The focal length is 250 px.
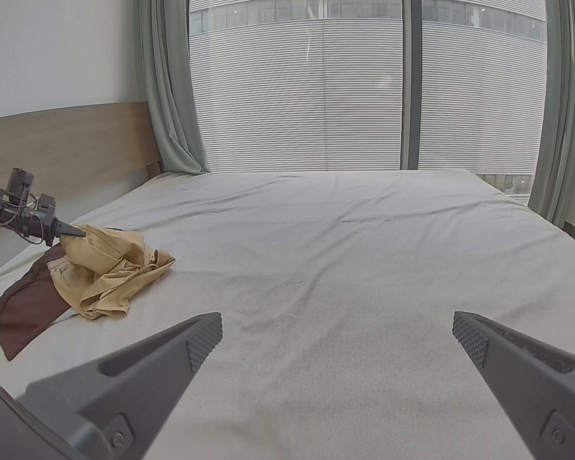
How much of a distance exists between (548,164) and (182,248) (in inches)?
77.35

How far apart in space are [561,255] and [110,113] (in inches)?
78.07

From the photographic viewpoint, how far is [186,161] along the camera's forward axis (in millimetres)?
1496

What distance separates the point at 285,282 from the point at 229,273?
143mm

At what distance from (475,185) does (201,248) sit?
122.4 cm

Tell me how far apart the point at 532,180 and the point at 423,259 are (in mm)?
1510

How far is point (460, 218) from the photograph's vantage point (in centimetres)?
71.8

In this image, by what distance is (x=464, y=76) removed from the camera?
1.04m

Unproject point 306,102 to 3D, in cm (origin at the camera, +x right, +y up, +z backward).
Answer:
(9.8, 76.7, -139.5)

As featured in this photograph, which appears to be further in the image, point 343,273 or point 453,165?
point 453,165

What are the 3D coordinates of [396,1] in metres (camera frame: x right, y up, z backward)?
(0.594, 1.343, -1.005)

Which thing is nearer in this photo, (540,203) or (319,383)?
(319,383)

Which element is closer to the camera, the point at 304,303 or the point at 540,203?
the point at 304,303

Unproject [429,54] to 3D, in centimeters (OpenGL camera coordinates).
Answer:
(77.3, 97.5, -103.6)

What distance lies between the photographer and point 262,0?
1158mm

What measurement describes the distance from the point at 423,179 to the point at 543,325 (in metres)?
0.97

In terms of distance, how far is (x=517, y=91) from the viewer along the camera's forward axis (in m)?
0.97

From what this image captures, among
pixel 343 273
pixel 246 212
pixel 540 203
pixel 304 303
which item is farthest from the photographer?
pixel 540 203

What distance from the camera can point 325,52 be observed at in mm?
1241

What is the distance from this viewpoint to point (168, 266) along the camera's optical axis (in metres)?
0.62

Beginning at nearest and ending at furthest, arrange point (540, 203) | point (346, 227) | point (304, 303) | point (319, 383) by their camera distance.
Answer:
point (319, 383)
point (304, 303)
point (346, 227)
point (540, 203)

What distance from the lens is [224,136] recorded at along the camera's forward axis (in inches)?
62.17

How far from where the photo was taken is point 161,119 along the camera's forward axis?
1372mm
